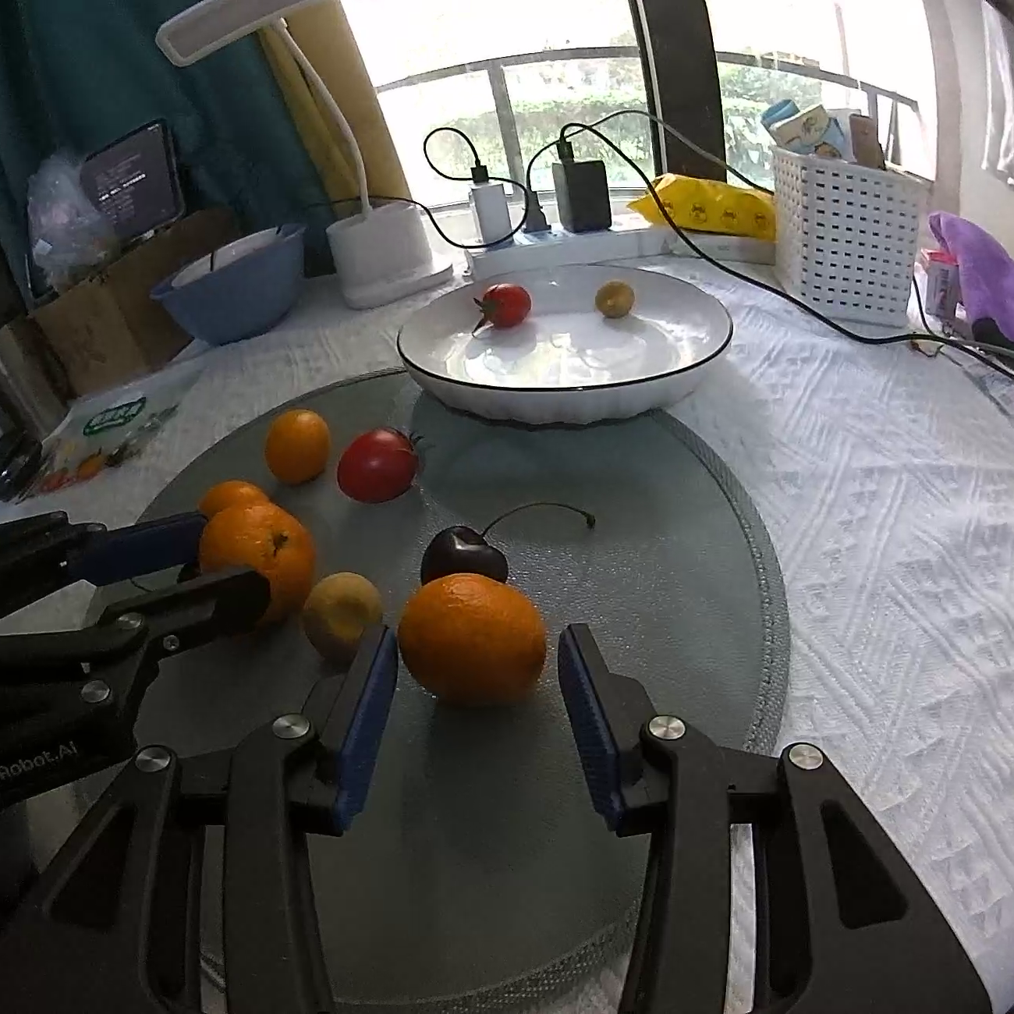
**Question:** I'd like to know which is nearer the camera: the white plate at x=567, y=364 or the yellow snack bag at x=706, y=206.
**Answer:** The white plate.

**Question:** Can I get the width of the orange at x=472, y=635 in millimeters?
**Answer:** 36mm.

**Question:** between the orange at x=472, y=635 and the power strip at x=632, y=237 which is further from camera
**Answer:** The power strip.

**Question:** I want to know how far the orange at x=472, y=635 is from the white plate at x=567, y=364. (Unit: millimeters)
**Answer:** 178mm.

